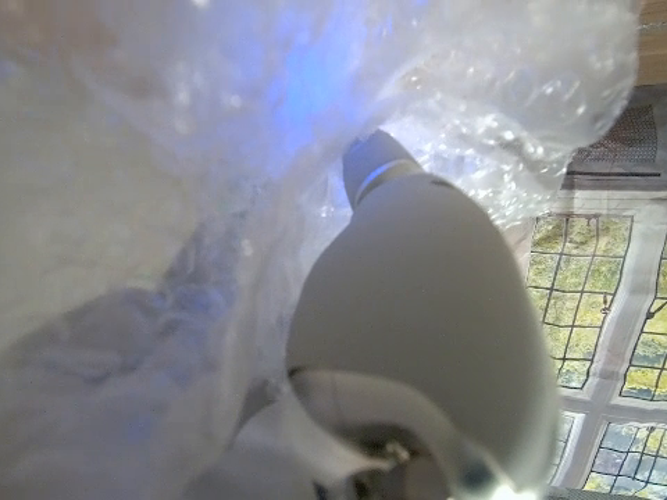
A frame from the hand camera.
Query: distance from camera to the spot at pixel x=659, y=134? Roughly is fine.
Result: 23 inches
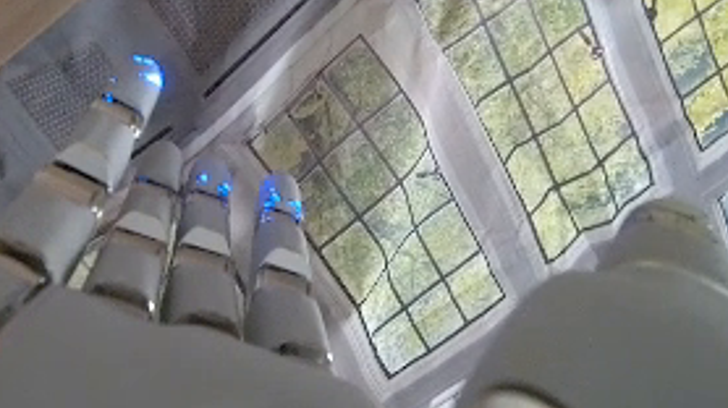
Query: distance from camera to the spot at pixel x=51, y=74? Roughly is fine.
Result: 23 inches
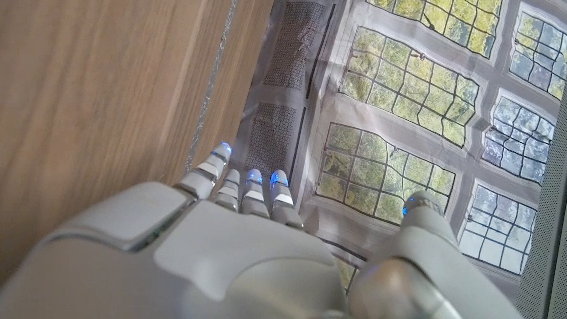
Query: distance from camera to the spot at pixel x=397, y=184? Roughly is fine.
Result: 19 inches
